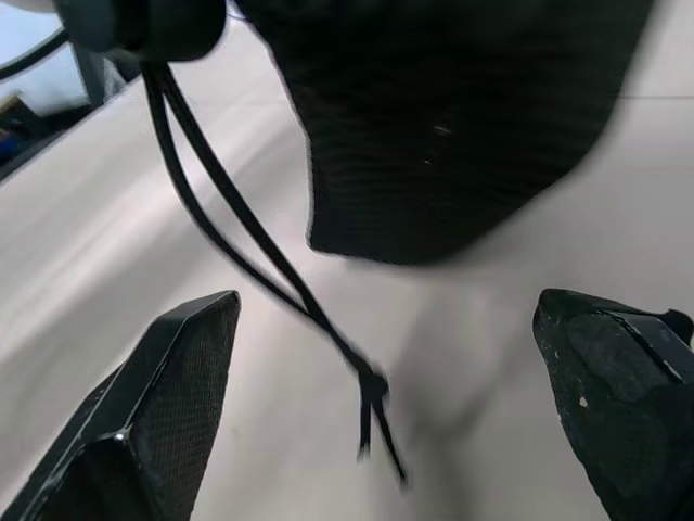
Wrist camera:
Between the point at column 652, row 423 and the point at column 552, row 345, the one that lies farther from the camera is the point at column 552, row 345.
The distance between the camera and the point at column 591, row 464 comes out to 3 inches.
The z-distance from the camera to the point at column 472, row 498 is 4 inches.
The point at column 580, row 455 has a depth from the camera of 3 inches.
Looking at the point at column 73, row 198 and the point at column 103, row 297, what sits nearer the lens is the point at column 103, row 297.
